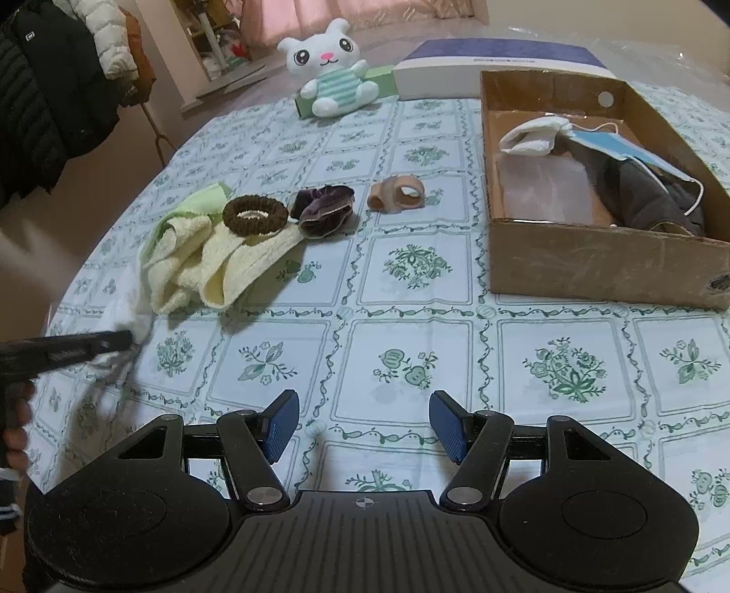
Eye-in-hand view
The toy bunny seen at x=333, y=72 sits 44.1 cm from the camera.
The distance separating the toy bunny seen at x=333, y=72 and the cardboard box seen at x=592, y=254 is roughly 48.0 cm.
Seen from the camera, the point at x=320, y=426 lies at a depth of 20.1 cm.
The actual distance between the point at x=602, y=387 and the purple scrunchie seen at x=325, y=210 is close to 24.3 cm.
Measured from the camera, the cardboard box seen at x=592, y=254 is 17.0 cm away.
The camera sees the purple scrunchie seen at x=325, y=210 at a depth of 27.4 cm.
